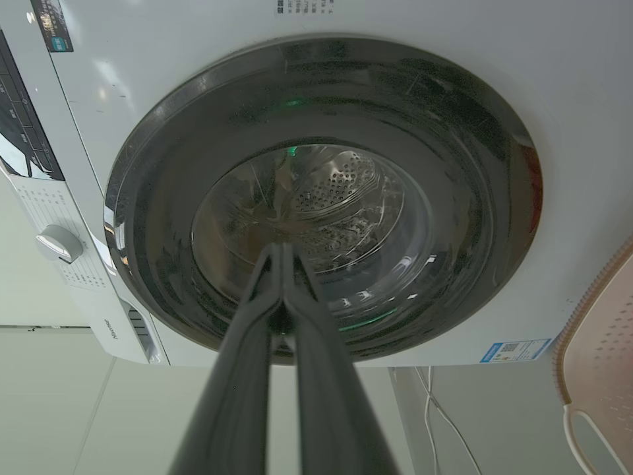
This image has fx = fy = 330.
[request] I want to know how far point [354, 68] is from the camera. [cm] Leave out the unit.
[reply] 26.7
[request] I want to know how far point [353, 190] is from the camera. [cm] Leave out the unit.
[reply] 41.9
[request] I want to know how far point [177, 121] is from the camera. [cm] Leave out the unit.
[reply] 26.7
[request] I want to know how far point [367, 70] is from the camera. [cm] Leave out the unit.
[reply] 27.0
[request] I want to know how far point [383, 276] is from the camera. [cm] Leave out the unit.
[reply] 49.0
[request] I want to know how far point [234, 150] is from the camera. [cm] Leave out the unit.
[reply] 29.2
